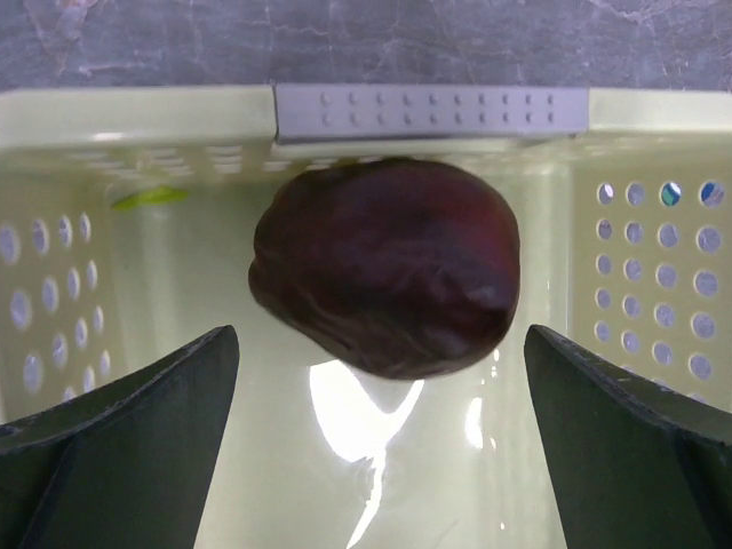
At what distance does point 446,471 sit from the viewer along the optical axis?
0.737ft

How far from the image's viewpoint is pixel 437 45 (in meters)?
0.20

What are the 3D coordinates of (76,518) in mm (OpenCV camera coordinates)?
(-42, 36, 73)

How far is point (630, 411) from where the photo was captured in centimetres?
8.4

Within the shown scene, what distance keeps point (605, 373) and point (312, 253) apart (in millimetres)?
81

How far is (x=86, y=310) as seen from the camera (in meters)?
0.15

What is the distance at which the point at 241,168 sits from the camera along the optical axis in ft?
0.52

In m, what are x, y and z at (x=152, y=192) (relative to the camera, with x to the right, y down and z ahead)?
(-0.075, -0.029, 0.177)

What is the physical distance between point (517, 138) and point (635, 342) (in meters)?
0.11

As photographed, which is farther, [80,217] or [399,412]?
[399,412]

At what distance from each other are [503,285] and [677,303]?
0.255 feet

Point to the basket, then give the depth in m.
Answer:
(101, 105), 0.099 m

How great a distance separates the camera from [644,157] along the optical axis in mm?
171

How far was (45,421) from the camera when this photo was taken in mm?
84

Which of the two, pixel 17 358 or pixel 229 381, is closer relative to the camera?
pixel 17 358

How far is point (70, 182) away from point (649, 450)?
151 mm

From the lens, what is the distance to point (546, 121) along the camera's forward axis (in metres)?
0.12
